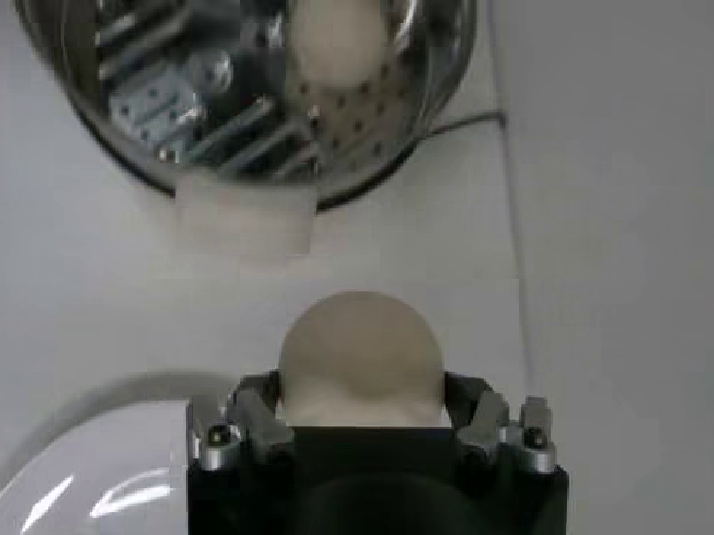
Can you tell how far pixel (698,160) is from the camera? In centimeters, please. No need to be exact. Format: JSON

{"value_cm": 33}

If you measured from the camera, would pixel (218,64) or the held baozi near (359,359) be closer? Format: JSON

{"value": "held baozi near (359,359)"}

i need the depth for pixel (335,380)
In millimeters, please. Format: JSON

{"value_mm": 213}

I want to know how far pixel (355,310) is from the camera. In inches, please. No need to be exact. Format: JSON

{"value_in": 9}

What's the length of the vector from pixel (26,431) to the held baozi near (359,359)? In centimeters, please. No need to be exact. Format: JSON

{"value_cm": 38}

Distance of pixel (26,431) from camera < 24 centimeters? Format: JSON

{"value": false}

